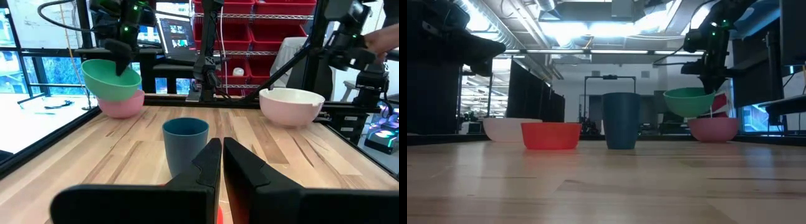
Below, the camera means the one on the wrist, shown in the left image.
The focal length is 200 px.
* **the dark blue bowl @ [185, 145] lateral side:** left
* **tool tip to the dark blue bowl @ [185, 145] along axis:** 17.2 cm
